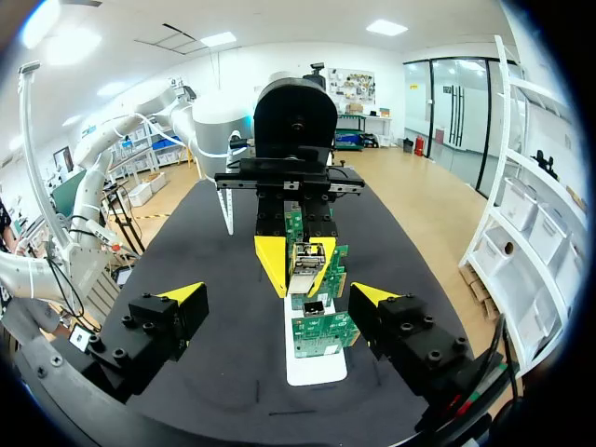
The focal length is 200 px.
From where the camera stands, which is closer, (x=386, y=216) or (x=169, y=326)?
(x=169, y=326)

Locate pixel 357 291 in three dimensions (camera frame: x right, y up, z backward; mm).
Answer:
(37, -38, -92)

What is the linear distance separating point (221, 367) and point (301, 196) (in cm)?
25.6

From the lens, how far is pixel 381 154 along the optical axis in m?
3.41

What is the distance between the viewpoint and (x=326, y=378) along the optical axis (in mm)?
188

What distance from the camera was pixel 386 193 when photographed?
2.12 metres

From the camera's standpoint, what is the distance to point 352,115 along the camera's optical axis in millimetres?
3583

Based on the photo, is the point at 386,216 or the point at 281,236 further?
the point at 386,216

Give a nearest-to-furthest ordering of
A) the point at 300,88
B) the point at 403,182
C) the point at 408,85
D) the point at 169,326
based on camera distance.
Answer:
the point at 169,326 < the point at 300,88 < the point at 403,182 < the point at 408,85

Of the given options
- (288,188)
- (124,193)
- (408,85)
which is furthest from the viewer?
(408,85)

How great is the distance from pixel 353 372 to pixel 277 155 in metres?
0.28

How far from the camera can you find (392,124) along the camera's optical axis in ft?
12.67

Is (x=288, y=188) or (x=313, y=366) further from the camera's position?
(x=313, y=366)

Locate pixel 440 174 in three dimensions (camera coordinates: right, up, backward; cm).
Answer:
(263.7, 73.5, -254.8)

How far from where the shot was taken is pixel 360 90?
11.398 ft

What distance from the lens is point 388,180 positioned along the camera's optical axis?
240.6 centimetres

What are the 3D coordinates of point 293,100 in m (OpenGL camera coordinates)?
(0.006, 0.087, -0.128)

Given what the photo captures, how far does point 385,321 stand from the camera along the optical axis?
2.44 inches

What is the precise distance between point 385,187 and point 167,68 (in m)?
5.15

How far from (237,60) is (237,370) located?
4.66 metres

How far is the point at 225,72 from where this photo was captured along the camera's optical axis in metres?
3.23

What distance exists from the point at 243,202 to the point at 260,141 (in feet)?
1.53

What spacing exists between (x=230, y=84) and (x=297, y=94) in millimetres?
4422
